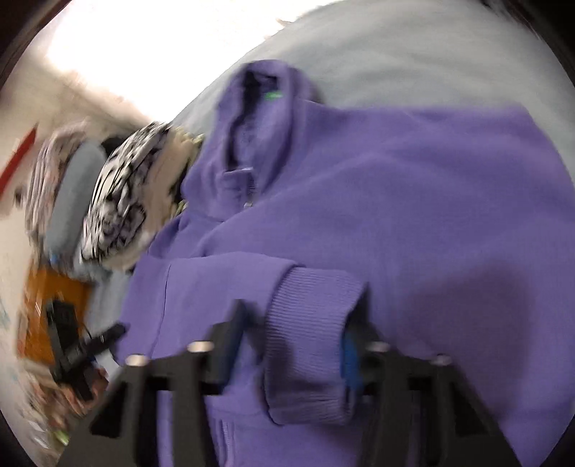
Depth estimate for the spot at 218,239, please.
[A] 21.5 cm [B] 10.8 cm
[A]
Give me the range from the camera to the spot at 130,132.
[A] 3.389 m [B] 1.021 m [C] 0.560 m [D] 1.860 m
[B]
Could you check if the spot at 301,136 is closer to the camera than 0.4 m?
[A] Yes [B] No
[A]
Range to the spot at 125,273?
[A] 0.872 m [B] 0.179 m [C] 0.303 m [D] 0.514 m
[D]
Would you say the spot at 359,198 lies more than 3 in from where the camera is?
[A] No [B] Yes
[B]
